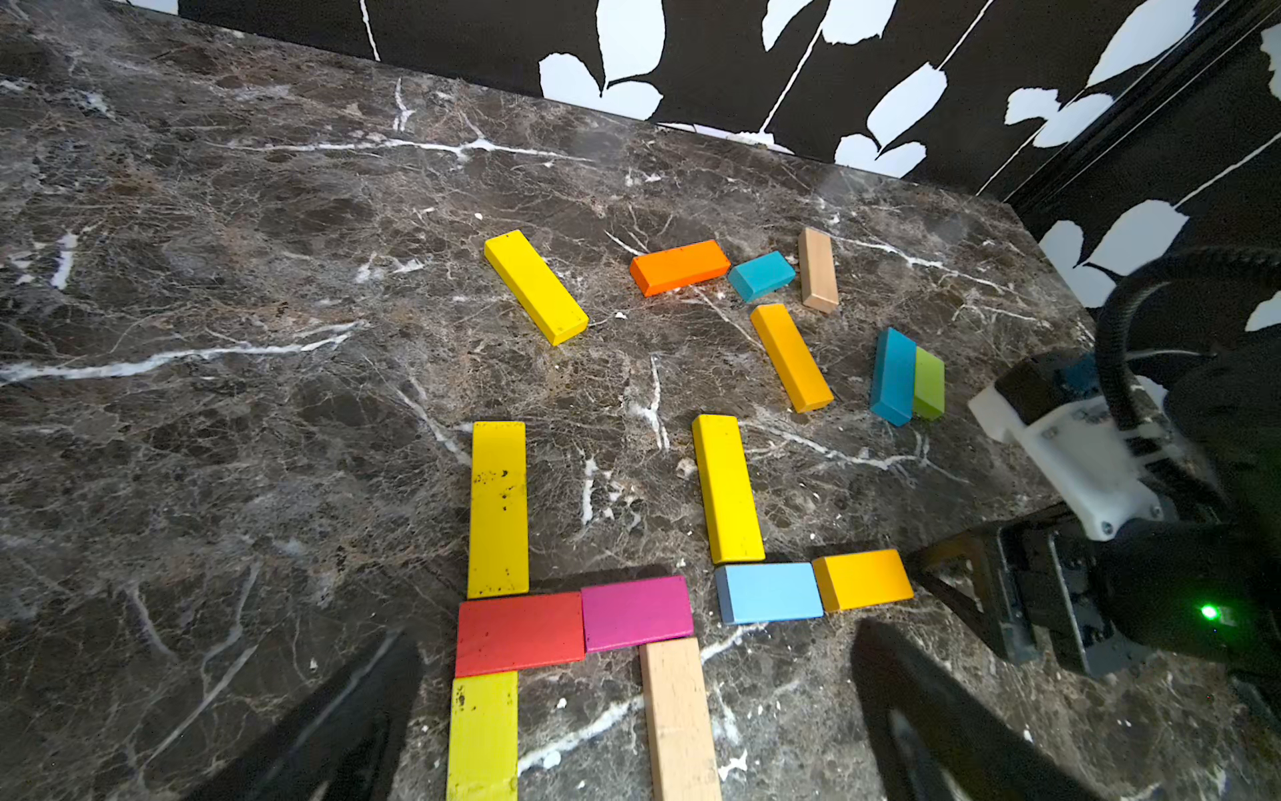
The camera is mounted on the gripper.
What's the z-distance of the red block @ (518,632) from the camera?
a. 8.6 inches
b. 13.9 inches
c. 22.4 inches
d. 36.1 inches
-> a
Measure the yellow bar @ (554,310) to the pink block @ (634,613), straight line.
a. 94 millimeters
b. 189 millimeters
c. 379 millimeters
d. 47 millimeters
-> b
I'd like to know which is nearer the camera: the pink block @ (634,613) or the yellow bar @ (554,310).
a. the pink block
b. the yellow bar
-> a
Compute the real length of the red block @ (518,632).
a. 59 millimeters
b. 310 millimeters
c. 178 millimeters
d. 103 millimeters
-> a
